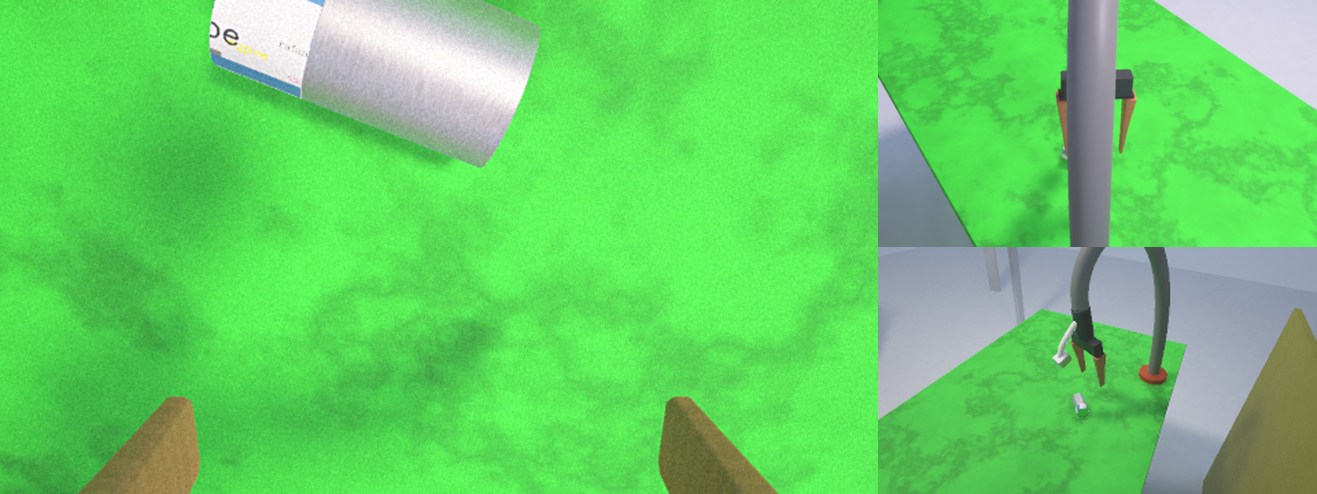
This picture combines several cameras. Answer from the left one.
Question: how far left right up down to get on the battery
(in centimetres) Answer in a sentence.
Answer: Adjust 0.8 centimeters left and 5.9 centimeters up.

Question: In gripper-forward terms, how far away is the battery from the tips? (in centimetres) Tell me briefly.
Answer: Around 3.6 centimeters to go.

